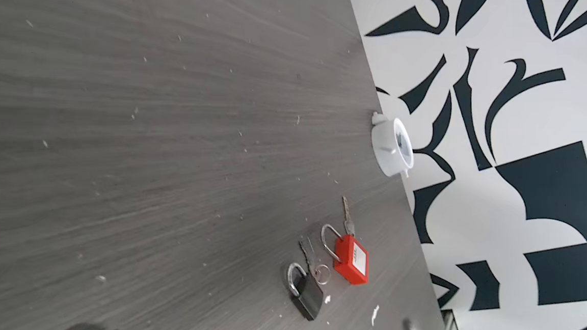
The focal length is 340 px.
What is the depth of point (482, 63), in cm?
62.9
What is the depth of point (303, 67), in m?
0.436
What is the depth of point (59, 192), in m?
0.176
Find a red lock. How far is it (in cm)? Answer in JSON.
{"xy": [350, 255], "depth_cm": 38.2}
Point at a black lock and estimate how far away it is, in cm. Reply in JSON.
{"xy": [305, 289], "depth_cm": 31.5}
